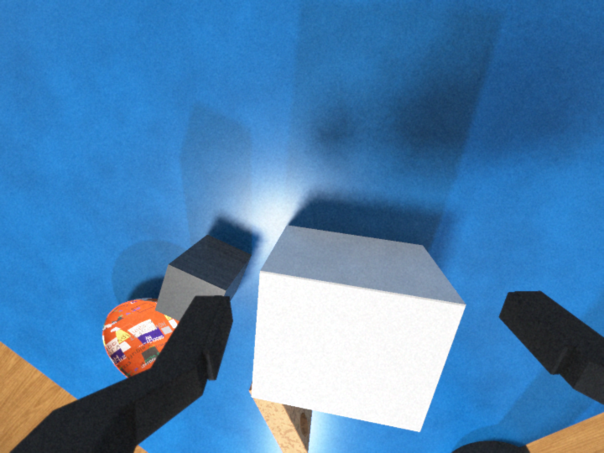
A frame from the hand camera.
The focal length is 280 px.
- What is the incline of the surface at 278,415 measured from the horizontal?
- 0°
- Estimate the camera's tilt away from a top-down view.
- 20°
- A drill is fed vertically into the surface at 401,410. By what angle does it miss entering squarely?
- 0°
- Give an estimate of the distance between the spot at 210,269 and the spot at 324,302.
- 0.09 meters
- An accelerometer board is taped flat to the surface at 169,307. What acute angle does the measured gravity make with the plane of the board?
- 90°
